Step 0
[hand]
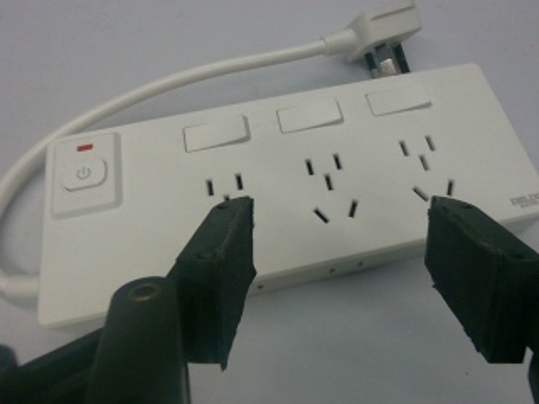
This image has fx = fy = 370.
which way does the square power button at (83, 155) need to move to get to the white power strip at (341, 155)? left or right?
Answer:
right
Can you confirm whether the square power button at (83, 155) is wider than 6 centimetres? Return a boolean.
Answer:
False
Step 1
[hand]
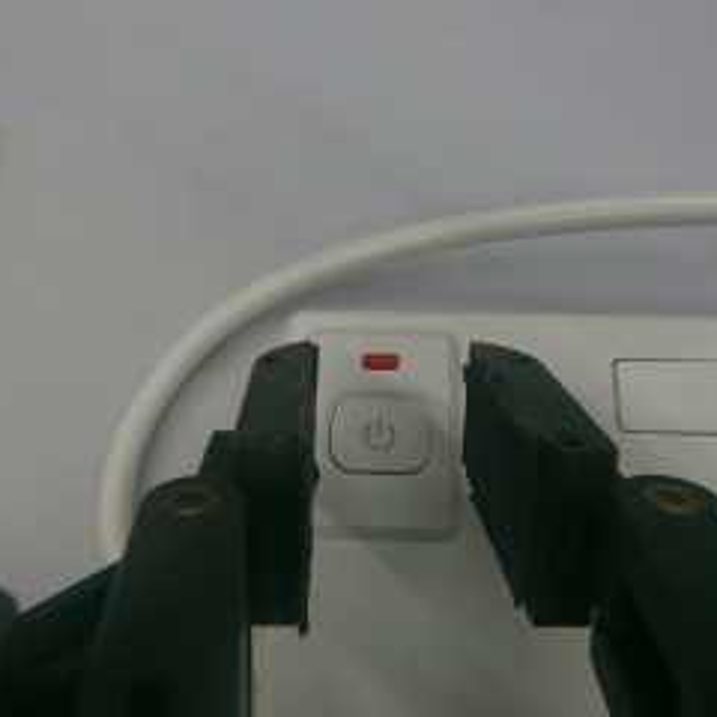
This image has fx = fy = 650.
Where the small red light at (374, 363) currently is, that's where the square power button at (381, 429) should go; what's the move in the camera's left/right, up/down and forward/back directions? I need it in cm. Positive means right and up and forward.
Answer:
-0.1, +1.2, +0.4
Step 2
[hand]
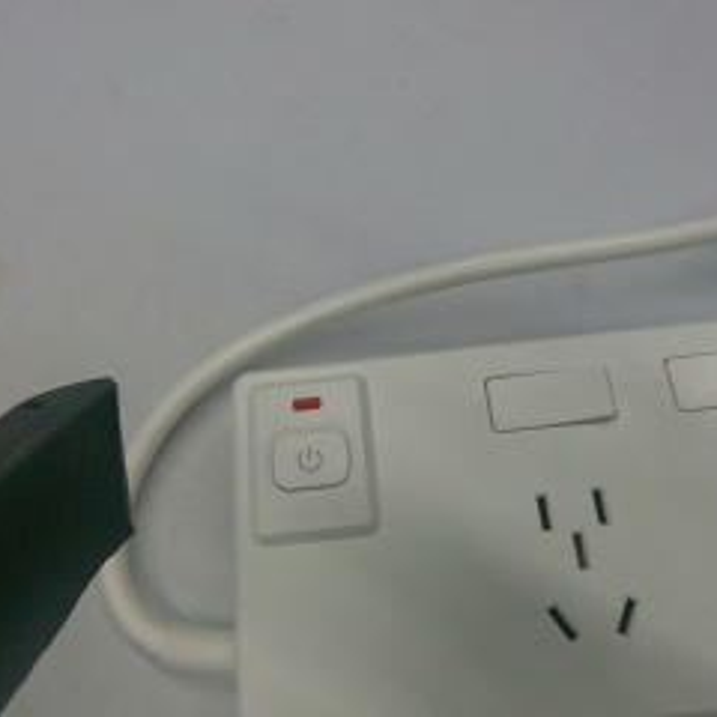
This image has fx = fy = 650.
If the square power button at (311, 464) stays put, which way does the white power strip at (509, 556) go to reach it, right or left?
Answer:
left
